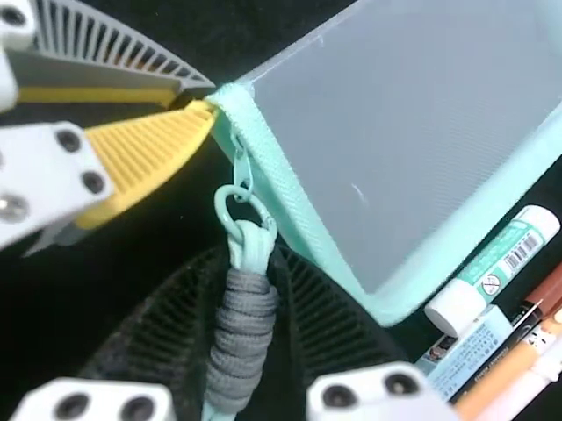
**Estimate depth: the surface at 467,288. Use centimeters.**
18.7 cm

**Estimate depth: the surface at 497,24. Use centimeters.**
22.7 cm

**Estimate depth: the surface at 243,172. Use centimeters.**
14.9 cm

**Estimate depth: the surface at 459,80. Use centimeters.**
21.8 cm

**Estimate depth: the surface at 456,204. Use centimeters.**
20.7 cm

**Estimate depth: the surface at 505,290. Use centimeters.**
20.8 cm

